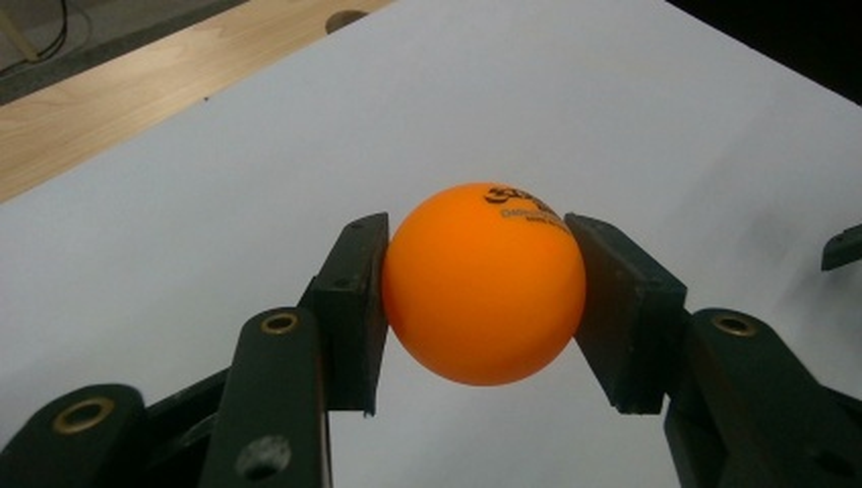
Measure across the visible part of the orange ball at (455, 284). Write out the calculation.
Real span ≈ 4.1 cm
Edge pixels: (383, 284), (584, 284)
Span in pixels = 584 − 383 = 201 px
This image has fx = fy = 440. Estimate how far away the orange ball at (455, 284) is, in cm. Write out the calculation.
Distance from the camera = focal length × real span ÷ span in pixels = 440 × 4.1 ÷ 201 = 9.0 cm
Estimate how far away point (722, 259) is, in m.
0.29
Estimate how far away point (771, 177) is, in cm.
32.8
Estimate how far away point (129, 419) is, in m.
0.06
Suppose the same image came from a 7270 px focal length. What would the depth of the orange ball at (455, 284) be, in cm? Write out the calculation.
Distance from the camera = focal length × real span ÷ span in pixels = 7270 × 4.1 ÷ 201 = 148.3 cm
